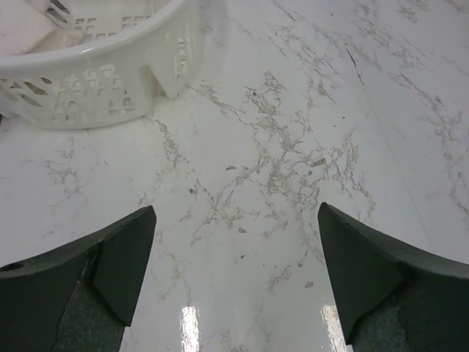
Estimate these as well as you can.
* **distance camera to the white basket seen at x=77, y=94 (metres):** 0.35
* **sideways alignment to the white basket seen at x=77, y=94 (metres):** left 0.20
